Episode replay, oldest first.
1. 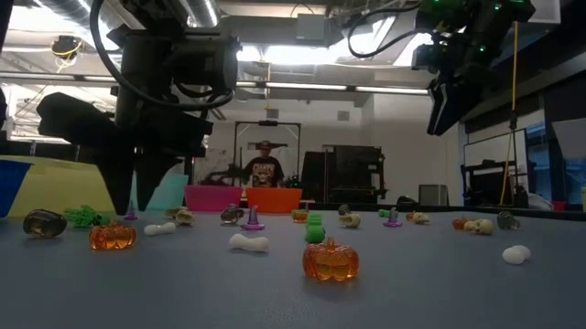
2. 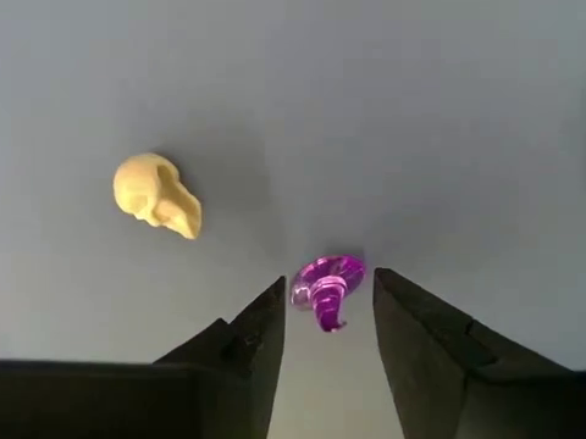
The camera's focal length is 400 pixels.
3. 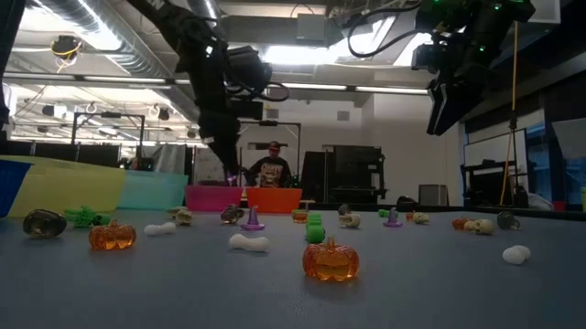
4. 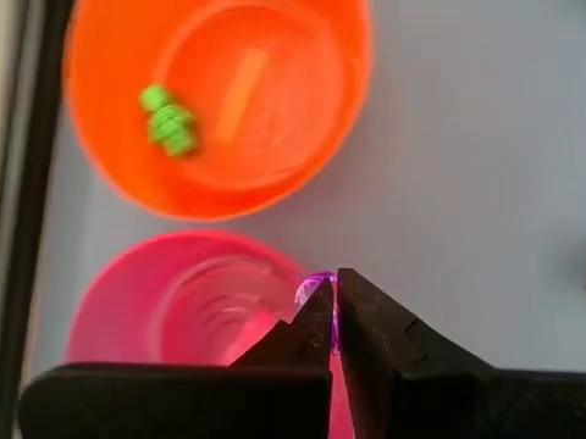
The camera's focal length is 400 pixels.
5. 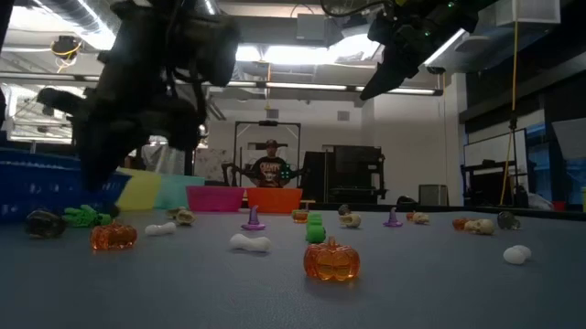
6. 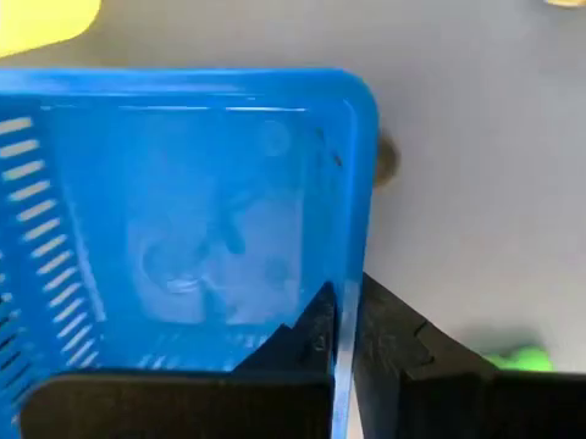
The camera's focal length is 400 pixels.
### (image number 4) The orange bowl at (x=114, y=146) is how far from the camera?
163 mm

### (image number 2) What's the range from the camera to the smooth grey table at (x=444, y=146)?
99 mm

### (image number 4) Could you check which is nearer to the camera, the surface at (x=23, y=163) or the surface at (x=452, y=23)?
the surface at (x=452, y=23)

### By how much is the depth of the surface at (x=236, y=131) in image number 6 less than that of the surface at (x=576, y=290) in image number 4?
23 mm

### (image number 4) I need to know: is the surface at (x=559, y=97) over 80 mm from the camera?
yep

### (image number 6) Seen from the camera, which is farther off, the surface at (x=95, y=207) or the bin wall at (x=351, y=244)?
the surface at (x=95, y=207)

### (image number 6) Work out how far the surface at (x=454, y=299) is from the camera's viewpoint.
142 mm

